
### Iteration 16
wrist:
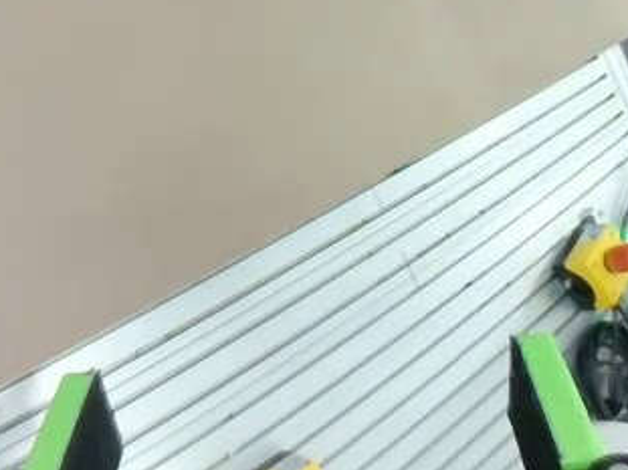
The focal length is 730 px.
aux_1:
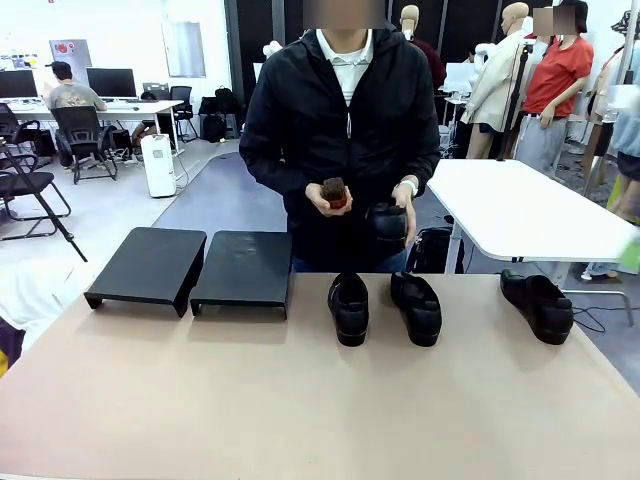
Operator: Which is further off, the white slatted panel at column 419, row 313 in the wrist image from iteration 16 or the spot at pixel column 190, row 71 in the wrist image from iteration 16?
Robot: the white slatted panel at column 419, row 313 in the wrist image from iteration 16
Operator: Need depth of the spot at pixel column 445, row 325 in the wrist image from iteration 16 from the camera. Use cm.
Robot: roughly 77.9 cm

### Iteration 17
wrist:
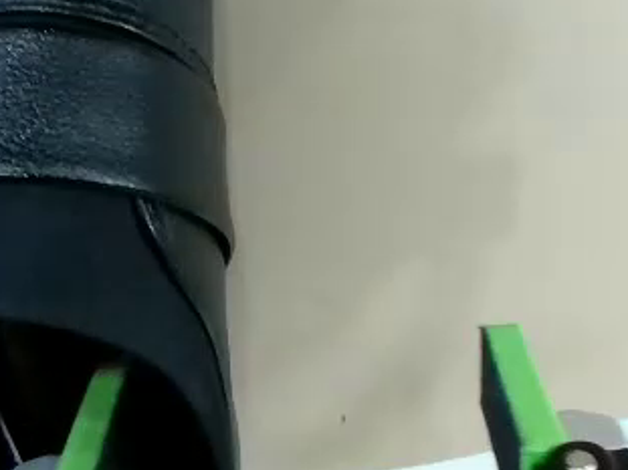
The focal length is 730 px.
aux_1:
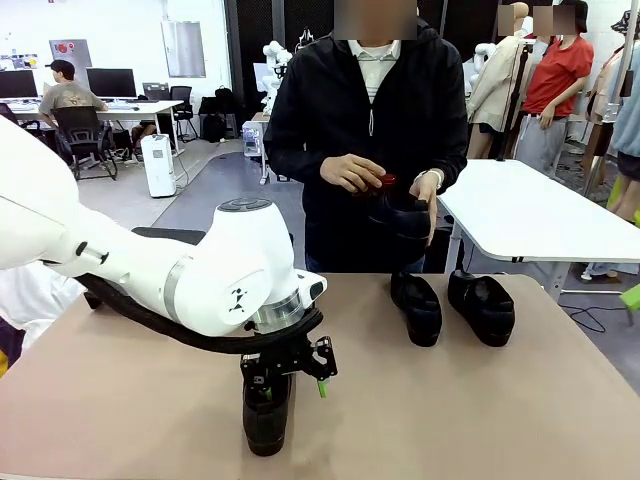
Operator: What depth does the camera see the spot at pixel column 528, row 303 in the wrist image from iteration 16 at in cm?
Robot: roughly 84.8 cm
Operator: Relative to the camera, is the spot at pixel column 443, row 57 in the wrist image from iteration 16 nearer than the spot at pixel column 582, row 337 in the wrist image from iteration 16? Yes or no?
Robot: yes
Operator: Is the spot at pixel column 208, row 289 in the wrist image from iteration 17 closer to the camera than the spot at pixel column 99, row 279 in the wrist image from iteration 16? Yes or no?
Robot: yes
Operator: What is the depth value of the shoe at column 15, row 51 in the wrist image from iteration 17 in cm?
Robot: roughly 9.8 cm
